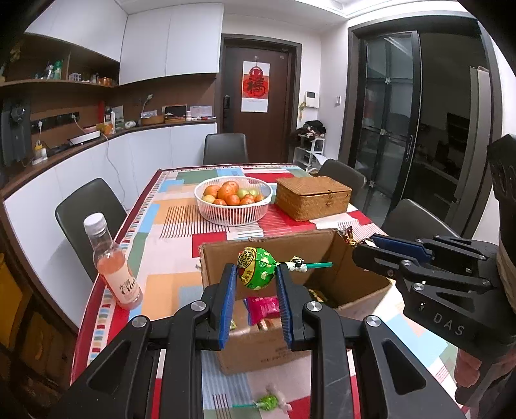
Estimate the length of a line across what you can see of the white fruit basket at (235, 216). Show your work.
Physical size ≈ 21.7 cm
Edge pixels: (196, 201), (270, 201)
Apparent size = 270 − 196 = 74 px
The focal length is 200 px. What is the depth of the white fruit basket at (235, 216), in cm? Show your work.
Depth = focal length × physical size ÷ apparent size = 200 × 21.7 ÷ 74 = 58.6 cm
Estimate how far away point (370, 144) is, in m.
1.559
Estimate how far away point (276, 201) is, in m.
0.718
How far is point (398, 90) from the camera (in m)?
1.033
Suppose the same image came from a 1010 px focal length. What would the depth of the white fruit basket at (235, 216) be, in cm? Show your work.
Depth = focal length × physical size ÷ apparent size = 1010 × 21.7 ÷ 74 = 296.2 cm
